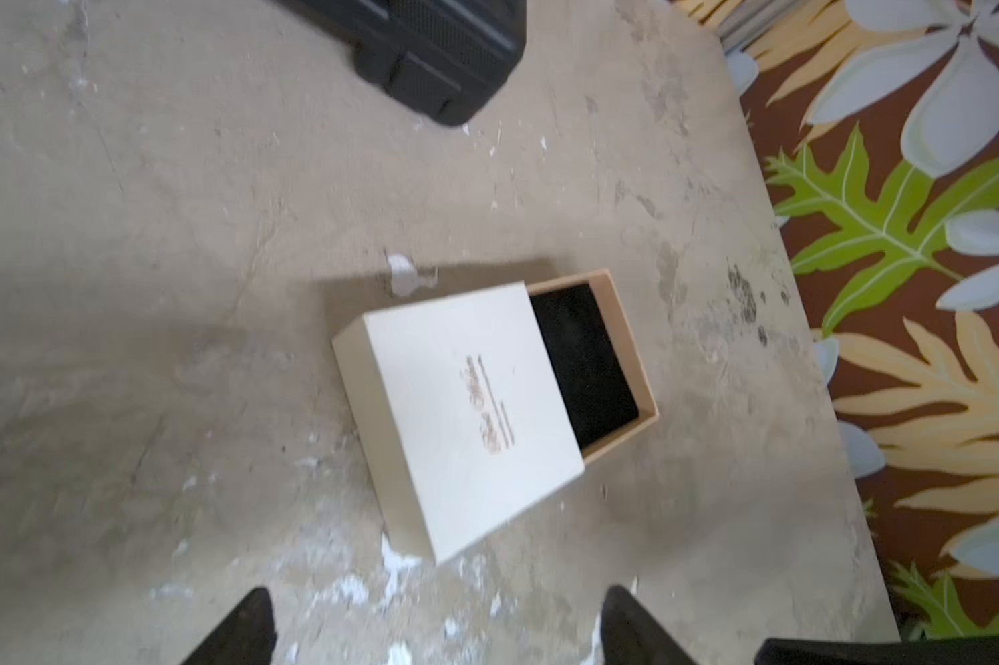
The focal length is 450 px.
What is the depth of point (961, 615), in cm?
49.3
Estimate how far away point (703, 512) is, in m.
0.327
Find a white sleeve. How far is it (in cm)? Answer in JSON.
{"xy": [468, 419], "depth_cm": 18.5}
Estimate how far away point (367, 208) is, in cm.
22.4
